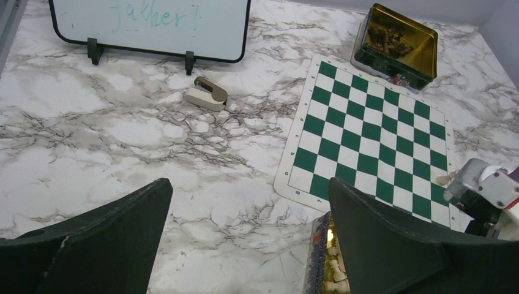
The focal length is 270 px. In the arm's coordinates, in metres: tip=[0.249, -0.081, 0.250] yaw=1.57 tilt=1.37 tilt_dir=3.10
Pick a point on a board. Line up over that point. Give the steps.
Board: at (163, 27)
Going straight down, the gripper lands at: (216, 247)
Error right in the image ≈ -0.117 m
Error up in the image ≈ 0.326 m
Image right, in the arm's axes = (cos(yaw), sin(yaw)) = (cos(1.57), sin(1.57)) = (0.001, 1.000)
Image up, in the arm's axes = (-sin(yaw), cos(yaw)) = (-1.000, 0.001)
Move = error right × image right + error up × image up = -0.117 × (0.001, 1.000) + 0.326 × (-1.000, 0.001) = (-0.326, -0.117) m
Target = tip + move = (0.249, -0.081) + (-0.326, -0.117) = (-0.077, -0.198) m
Length of the move = √((-0.326)² + (-0.117)²) = 0.346 m
Lined up before the move (within 0.02 m)? 0.346 ≥ 0.02, so no
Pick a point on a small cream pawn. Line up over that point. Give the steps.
Small cream pawn: at (338, 272)
Going straight down, the gripper lands at: (216, 247)
Error right in the image ≈ 0.166 m
Error up in the image ≈ -0.031 m
Image right, in the arm's axes = (cos(yaw), sin(yaw)) = (cos(1.57), sin(1.57)) = (0.001, 1.000)
Image up, in the arm's axes = (-sin(yaw), cos(yaw)) = (-1.000, 0.001)
Move = error right × image right + error up × image up = 0.166 × (0.001, 1.000) + (-0.031) × (-1.000, 0.001) = (0.031, 0.166) m
Target = tip + move = (0.249, -0.081) + (0.031, 0.166) = (0.280, 0.085) m
Length of the move = √(0.031² + 0.166²) = 0.169 m
Lined up before the move (within 0.02 m)? 0.169 ≥ 0.02, so no
